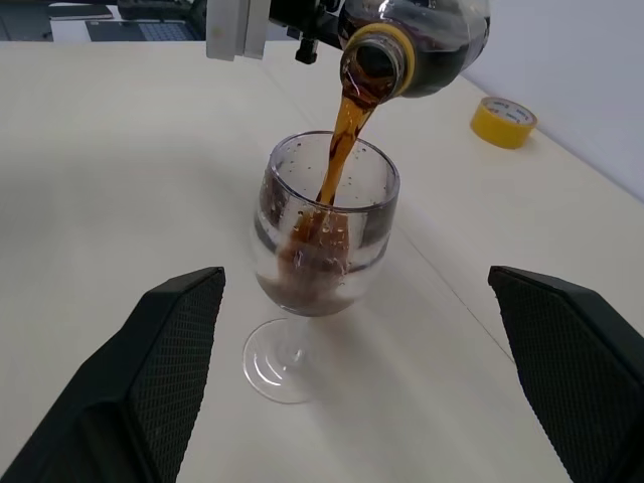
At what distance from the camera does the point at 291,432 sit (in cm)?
25.8

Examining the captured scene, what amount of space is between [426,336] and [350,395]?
86 millimetres

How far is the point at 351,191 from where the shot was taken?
21.3 centimetres

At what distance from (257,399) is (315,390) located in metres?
0.041

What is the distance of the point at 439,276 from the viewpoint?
0.379m

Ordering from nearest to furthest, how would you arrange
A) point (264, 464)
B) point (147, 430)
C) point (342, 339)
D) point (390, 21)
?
1. point (147, 430)
2. point (390, 21)
3. point (264, 464)
4. point (342, 339)

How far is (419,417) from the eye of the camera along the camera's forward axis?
0.920 ft

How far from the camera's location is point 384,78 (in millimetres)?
167

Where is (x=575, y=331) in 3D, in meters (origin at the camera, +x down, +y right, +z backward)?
(0.016, 0.046, -0.070)

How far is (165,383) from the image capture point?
66mm

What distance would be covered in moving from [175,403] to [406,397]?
25.1 cm

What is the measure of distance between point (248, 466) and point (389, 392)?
0.110m

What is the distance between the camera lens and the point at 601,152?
0.585 metres

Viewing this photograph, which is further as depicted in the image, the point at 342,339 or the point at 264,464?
the point at 342,339

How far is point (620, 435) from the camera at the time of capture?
2.44 inches

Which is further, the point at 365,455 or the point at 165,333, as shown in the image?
the point at 365,455

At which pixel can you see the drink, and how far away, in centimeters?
[337,151], 19.7 centimeters

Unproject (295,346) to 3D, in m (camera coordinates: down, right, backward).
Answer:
(0.079, -0.016, -0.300)
